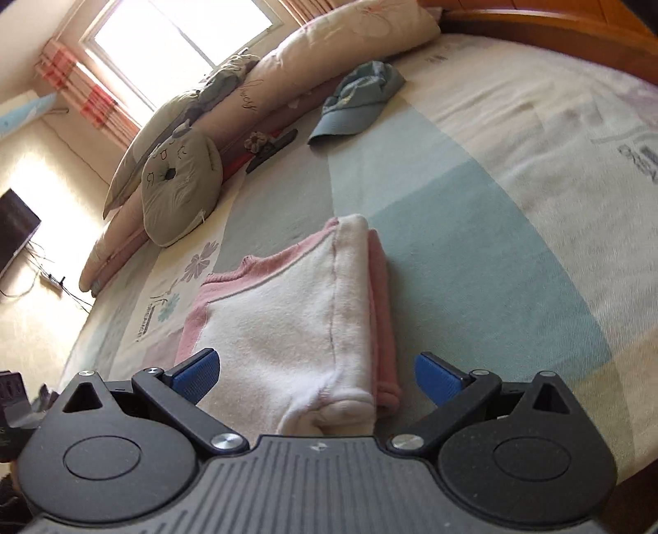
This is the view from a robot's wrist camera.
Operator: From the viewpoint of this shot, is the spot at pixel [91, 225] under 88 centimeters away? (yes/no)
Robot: No.
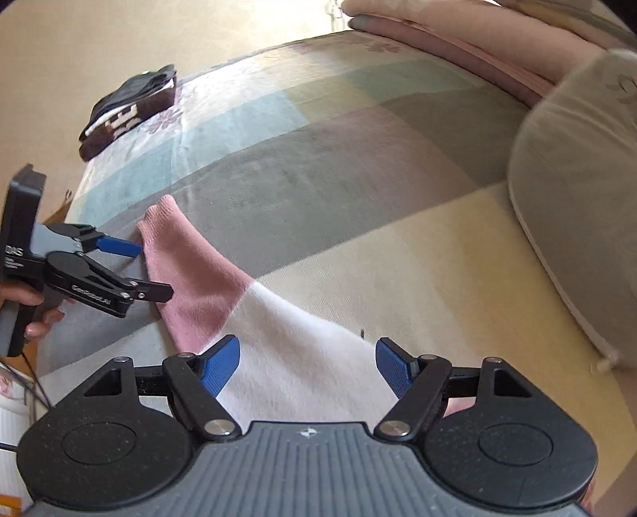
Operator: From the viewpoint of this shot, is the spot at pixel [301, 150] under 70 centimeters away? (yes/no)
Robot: Yes.
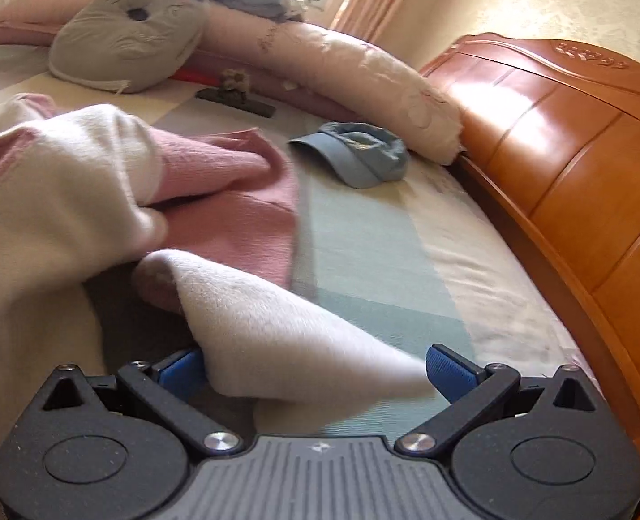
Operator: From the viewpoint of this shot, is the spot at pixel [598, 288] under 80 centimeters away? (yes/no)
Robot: Yes.
